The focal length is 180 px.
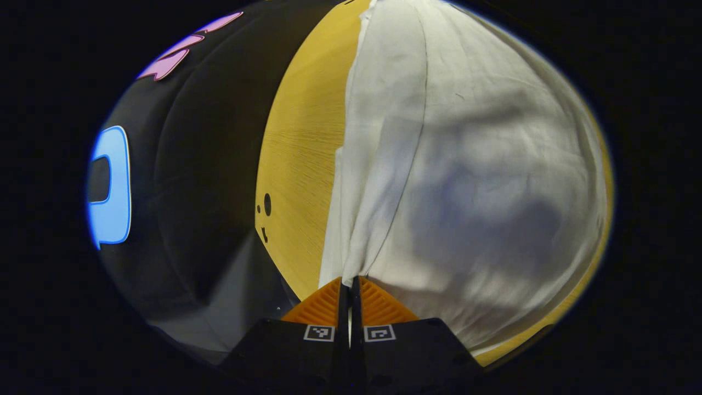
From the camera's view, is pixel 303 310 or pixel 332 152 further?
pixel 332 152

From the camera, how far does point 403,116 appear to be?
0.350ft

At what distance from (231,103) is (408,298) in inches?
20.49

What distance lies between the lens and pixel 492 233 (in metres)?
0.071

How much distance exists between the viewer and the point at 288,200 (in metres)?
0.290

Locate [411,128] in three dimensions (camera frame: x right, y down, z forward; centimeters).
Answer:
(4.2, -5.6, 10.5)

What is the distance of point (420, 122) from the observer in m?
0.100

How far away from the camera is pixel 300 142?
255 millimetres

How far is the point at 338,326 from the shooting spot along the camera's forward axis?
6.5 centimetres

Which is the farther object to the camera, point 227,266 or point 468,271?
point 227,266

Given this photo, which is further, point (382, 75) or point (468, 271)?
point (382, 75)

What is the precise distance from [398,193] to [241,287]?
1.945 ft

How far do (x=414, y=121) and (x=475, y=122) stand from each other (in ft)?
0.139

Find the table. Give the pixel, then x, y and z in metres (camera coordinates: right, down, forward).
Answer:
[299,142], at (-0.082, -0.106, 0.261)

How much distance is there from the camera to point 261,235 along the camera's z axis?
47.0 cm

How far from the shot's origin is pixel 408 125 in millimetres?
106

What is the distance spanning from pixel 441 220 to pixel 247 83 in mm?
508

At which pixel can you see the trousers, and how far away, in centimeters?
(466, 164), 8.2 centimeters

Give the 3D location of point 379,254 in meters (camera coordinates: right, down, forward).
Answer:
(0.023, 0.048, 0.131)
